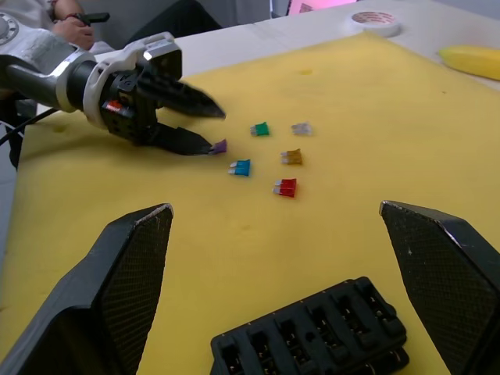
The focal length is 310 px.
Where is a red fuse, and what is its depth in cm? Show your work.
Location: (285, 187)
Edges: (274, 188), (295, 188)
Apparent size = 295 − 274 = 21 px
Physical size ≈ 1.7 cm
Distance from the camera = focal length × physical size ÷ apparent size = 310 × 1.7 ÷ 21 = 25.1 cm
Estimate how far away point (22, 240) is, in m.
0.226
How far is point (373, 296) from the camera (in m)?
0.157
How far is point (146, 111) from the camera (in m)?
0.268
